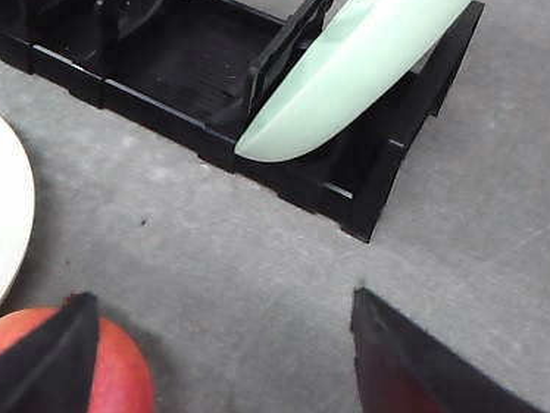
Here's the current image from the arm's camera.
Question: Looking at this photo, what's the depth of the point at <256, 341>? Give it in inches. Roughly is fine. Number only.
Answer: 13

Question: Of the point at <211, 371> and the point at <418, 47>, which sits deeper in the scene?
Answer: point at <211, 371>

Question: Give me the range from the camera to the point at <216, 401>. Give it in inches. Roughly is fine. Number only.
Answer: 12

